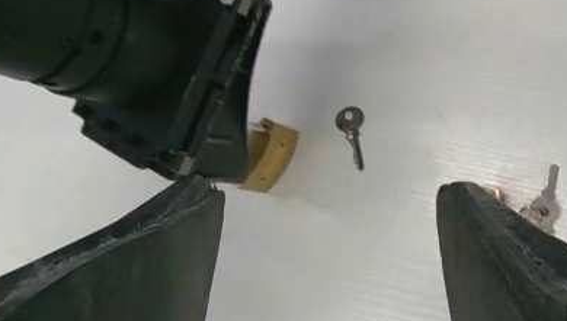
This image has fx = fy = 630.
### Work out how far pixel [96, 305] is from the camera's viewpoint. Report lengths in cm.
7.9 cm.

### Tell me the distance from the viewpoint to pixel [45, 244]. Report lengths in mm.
513 mm.

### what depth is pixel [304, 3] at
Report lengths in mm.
441 mm.

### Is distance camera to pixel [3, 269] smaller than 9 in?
No.

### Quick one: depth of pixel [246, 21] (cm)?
29.6 cm.

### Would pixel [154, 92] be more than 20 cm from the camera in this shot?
Yes.

